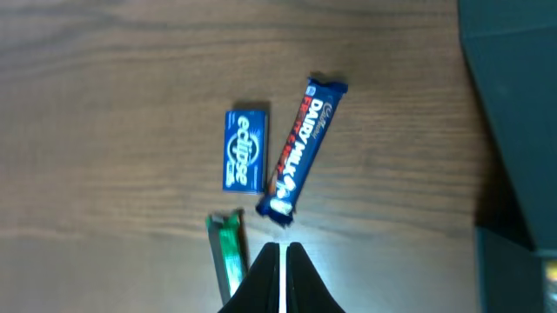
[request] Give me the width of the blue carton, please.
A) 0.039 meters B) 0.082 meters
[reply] A
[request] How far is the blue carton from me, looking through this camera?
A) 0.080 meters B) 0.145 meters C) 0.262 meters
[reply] C
